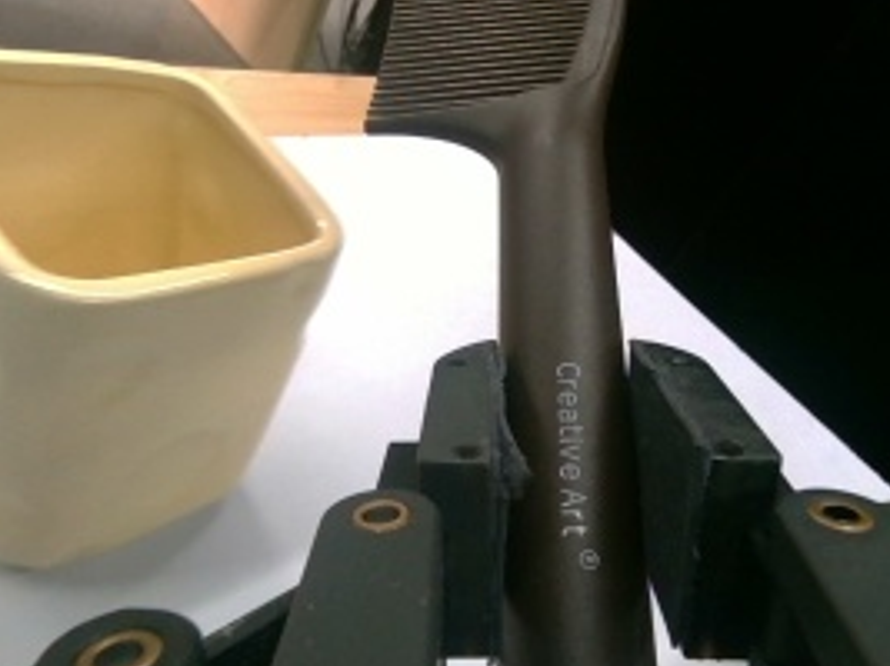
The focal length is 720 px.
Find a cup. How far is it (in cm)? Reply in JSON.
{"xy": [85, 298], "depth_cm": 13.3}
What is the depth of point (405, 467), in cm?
8.9
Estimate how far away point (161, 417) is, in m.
0.171
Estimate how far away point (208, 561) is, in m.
0.229
